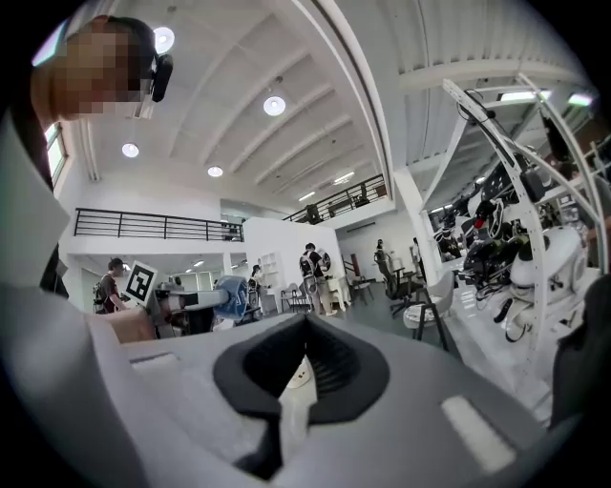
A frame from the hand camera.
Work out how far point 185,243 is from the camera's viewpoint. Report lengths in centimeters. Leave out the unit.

446.0

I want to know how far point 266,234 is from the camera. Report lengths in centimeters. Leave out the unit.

522.9

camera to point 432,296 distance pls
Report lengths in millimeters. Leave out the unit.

1178

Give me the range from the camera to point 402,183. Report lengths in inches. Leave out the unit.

82.1

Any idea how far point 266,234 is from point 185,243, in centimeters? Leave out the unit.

313.8

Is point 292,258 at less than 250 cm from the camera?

No.

